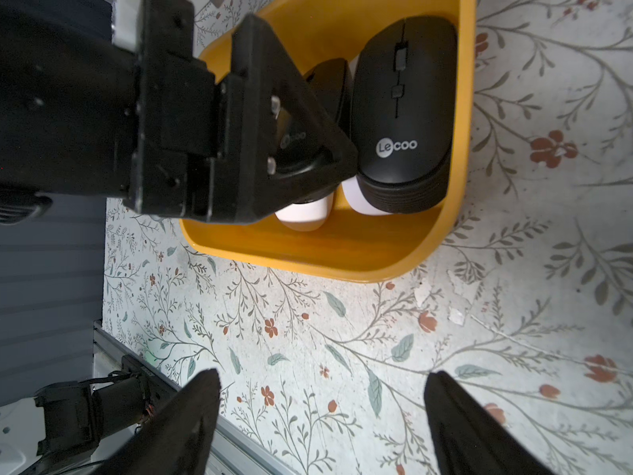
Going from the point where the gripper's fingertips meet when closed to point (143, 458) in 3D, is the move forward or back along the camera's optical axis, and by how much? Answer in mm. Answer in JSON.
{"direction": "back", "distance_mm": 35}

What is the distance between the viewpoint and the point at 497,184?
0.154 metres

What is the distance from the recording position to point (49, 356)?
575 mm

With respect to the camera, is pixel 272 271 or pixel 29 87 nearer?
pixel 29 87

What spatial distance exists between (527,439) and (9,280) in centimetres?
79.6

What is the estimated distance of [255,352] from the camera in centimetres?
28.6

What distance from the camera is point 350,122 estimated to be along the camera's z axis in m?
0.157

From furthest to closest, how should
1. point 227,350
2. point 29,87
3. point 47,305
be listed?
point 47,305
point 227,350
point 29,87

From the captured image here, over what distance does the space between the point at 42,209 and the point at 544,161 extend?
225 millimetres

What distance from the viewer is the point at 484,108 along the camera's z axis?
0.520ft

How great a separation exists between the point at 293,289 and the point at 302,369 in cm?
6.7

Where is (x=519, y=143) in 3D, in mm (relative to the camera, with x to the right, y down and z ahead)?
(117, -50, 148)

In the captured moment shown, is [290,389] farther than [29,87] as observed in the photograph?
Yes

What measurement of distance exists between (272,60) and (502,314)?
17.1cm

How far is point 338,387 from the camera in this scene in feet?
0.726

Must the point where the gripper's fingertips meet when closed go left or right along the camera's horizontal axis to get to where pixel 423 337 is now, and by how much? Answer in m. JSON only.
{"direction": "right", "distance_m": 0.069}

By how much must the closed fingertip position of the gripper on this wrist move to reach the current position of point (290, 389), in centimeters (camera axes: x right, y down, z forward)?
(-2.8, 8.4, 15.9)

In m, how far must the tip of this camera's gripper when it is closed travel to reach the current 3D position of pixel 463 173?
0.094

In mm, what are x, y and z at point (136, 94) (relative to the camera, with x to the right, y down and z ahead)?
(-64, -47, 96)

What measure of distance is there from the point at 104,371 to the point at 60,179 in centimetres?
68.1

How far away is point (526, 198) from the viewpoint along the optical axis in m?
0.145

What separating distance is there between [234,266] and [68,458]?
0.314m

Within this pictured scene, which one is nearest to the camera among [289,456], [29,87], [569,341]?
[29,87]

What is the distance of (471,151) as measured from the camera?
163 millimetres

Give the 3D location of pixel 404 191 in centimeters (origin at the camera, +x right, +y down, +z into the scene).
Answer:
(4.6, -2.2, 13.7)

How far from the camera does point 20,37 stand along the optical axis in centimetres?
7.8

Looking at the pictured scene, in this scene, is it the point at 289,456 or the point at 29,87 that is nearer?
the point at 29,87
